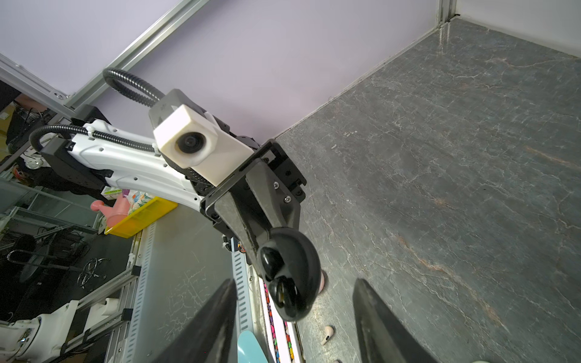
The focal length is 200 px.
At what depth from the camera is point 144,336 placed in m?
0.564

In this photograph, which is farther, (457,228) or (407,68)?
(407,68)

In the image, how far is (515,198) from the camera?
0.329m

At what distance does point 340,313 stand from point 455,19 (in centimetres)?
79.1

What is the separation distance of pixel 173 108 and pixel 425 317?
16.51 inches

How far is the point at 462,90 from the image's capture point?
1.497ft

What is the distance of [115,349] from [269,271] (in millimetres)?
769

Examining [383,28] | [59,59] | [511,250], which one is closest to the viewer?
[511,250]

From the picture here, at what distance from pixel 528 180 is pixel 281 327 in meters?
0.502

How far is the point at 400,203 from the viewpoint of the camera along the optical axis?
411 millimetres

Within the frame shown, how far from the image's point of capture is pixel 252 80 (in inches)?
23.12

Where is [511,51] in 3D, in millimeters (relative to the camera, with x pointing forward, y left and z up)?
(444, -501, 276)

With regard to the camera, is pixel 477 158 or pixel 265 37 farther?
pixel 265 37

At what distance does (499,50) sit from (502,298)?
0.511 metres

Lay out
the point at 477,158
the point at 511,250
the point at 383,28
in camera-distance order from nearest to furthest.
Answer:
the point at 511,250 → the point at 477,158 → the point at 383,28

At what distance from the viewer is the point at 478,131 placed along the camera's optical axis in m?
0.402

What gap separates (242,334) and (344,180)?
14.80 inches

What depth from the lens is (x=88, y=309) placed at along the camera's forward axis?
28.73 inches

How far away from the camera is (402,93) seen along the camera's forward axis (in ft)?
1.750

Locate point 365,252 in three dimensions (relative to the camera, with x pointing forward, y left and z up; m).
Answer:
(0.401, -0.147, -0.129)

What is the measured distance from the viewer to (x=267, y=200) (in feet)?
0.543

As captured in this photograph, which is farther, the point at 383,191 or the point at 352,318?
the point at 383,191

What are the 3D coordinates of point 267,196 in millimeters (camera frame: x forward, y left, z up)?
(167, 19, -11)
